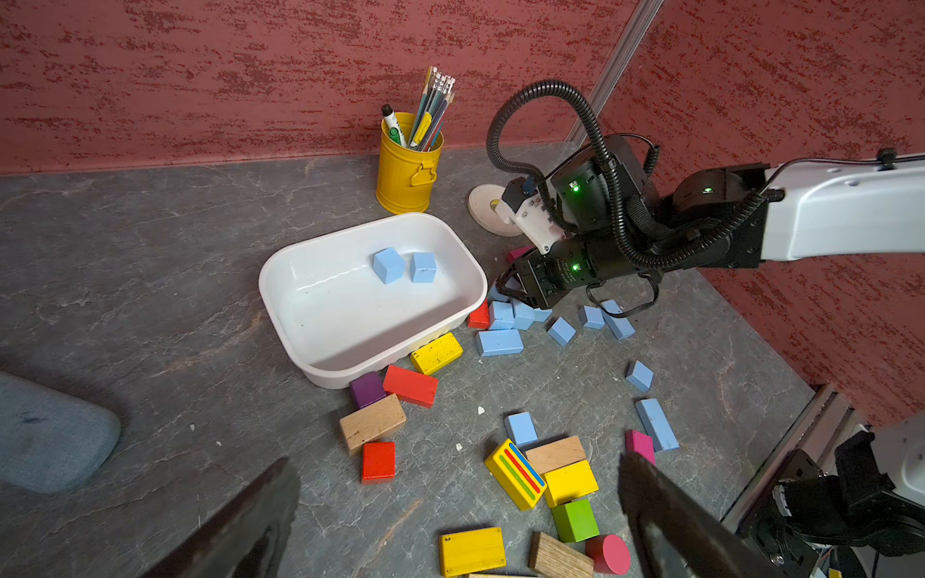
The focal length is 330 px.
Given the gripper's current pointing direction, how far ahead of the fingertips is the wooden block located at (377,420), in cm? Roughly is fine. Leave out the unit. 17
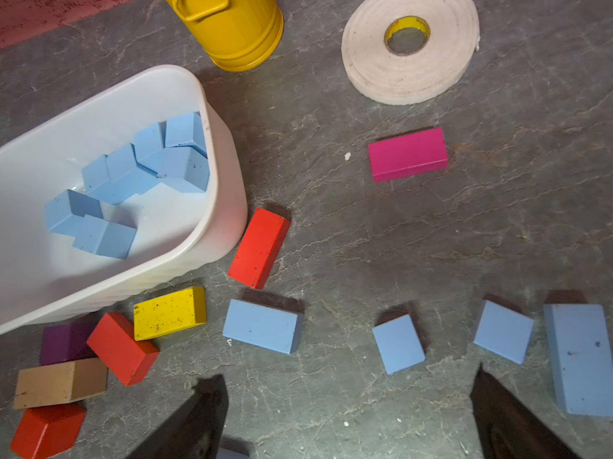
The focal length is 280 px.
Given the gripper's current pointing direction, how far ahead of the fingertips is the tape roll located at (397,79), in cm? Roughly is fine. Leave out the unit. 22
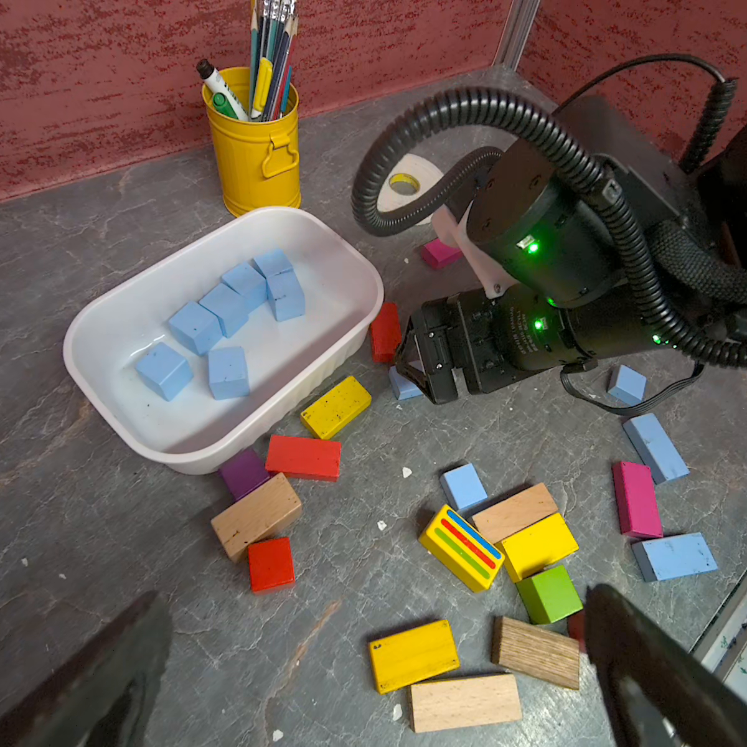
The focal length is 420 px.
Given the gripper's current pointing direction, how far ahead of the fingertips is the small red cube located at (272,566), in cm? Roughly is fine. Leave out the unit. 14
